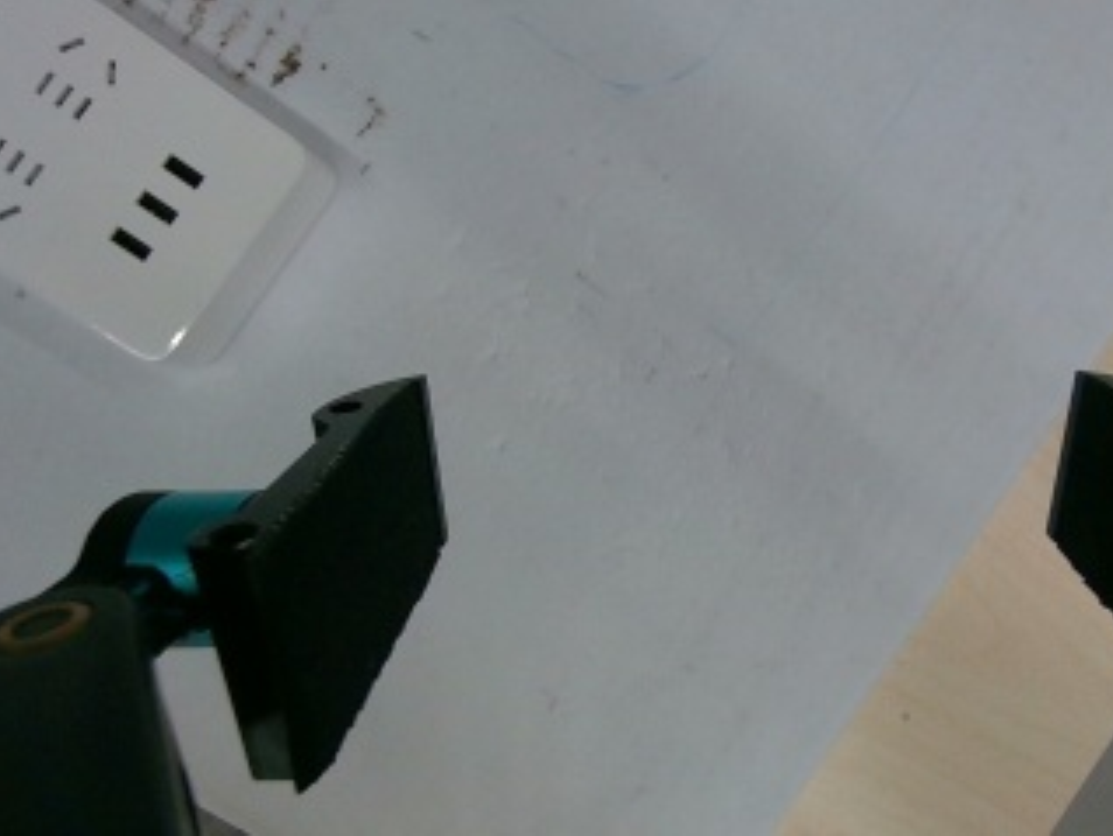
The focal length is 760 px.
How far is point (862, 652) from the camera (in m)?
0.296
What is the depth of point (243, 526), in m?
0.068
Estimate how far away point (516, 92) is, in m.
0.275
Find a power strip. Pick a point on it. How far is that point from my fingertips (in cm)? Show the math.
Where the fingertips would meet: at (731, 460), depth ≈ 11.2 cm
Power strip: at (127, 194), depth ≈ 23.5 cm
Ahead = object depth - fingertip depth = 23.5 - 11.2 = 12.3 cm
Right of the fingertips ≈ -17.8 cm
Down from the fingertips ≈ -7.6 cm
Distance = sqrt(ahead^2 + right^2 + down^2) = sqrt(12.3^2 + (-17.8)^2 + (-7.6)^2) = 22.9 cm
